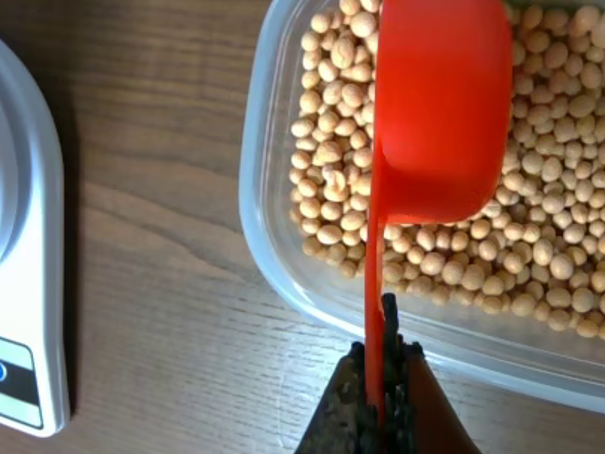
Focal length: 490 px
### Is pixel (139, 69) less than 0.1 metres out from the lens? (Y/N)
N

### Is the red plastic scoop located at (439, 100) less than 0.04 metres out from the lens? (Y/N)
N

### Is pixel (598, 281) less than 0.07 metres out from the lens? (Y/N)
N

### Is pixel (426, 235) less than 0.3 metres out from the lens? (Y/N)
Y

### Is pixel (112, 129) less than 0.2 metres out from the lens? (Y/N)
N

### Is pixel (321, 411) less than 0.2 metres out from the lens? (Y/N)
Y

